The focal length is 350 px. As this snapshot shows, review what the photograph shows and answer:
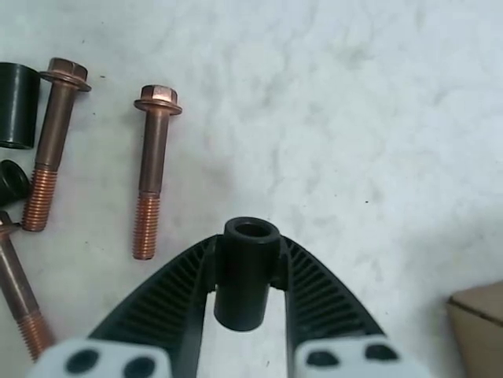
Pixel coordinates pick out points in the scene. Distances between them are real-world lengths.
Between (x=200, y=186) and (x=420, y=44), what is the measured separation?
0.397ft

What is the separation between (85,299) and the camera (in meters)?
0.154

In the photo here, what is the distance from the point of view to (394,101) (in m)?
0.163

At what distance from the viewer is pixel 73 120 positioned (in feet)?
0.519

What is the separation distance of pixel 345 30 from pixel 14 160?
16.0cm

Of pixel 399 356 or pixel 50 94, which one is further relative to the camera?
pixel 50 94

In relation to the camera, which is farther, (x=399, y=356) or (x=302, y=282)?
(x=302, y=282)

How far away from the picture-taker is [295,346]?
78mm

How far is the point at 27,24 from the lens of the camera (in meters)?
0.160

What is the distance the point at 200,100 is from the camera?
0.160m

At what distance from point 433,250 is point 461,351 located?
0.045 meters

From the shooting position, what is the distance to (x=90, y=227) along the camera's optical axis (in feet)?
0.511

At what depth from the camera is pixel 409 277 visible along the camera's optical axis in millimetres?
159

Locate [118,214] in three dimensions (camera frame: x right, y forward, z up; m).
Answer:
(-0.061, 0.156, -0.011)

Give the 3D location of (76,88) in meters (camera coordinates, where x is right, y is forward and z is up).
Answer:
(-0.077, 0.151, 0.043)

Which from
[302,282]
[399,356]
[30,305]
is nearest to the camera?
[399,356]

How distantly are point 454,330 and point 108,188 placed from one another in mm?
165
